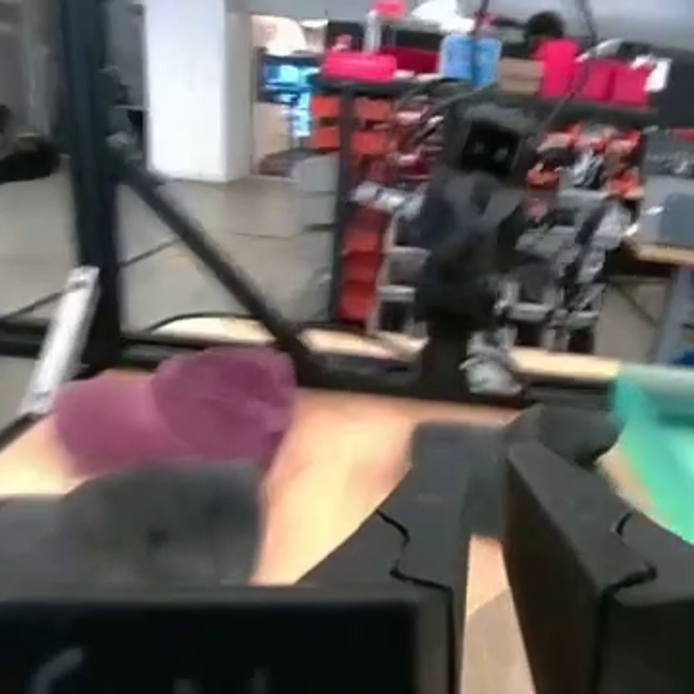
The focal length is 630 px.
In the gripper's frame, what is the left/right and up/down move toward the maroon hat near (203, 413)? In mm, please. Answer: 190 millimetres to the left, 166 millimetres down
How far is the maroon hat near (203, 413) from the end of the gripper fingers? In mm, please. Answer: 440 millimetres
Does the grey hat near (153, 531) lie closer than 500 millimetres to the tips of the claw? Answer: yes
